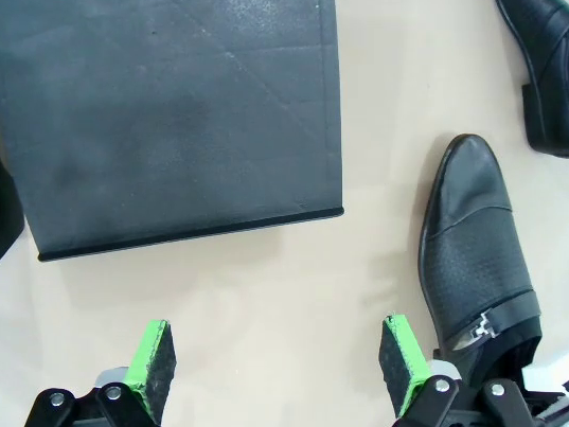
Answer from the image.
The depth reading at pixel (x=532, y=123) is 33.4 centimetres.
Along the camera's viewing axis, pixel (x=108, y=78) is 19.2 centimetres out.
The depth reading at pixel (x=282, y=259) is 32.0 centimetres.
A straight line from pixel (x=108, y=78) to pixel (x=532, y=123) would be 38.6 centimetres long.
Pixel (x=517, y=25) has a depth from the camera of 30.4 centimetres.
